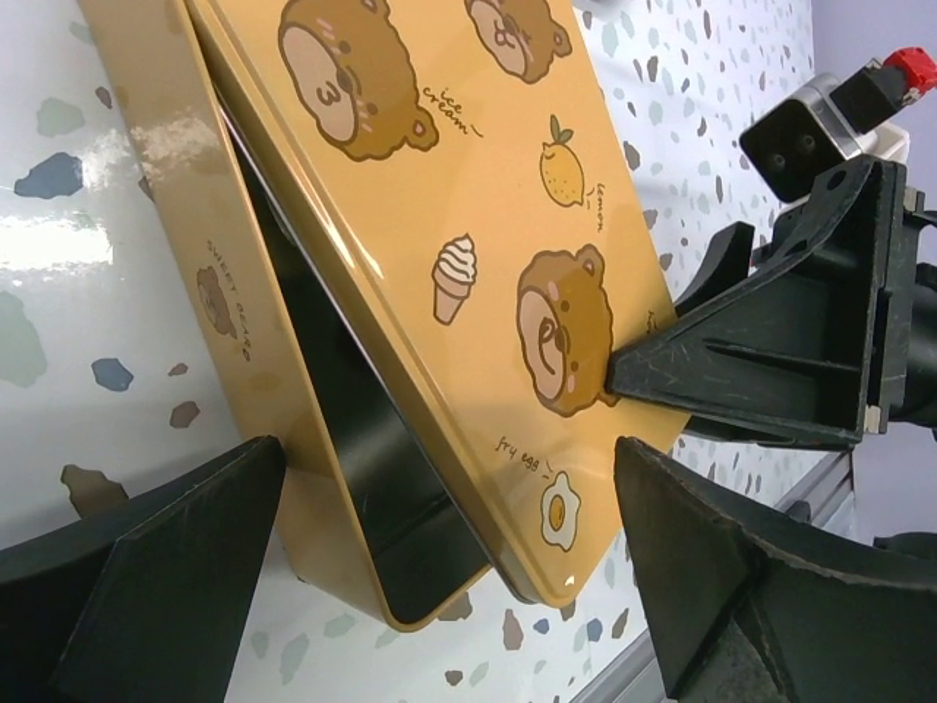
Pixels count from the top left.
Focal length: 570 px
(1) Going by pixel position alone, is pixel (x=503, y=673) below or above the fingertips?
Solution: Below.
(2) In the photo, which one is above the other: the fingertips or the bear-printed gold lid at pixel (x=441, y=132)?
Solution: The bear-printed gold lid at pixel (x=441, y=132).
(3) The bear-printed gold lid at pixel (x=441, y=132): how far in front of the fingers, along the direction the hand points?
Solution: About 58 millimeters.
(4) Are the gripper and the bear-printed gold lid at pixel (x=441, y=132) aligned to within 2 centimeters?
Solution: No.
